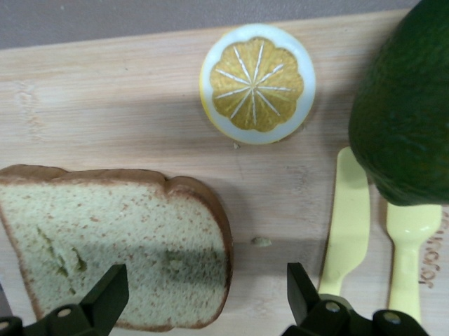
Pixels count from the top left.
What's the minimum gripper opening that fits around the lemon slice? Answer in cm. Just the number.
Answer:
5.8
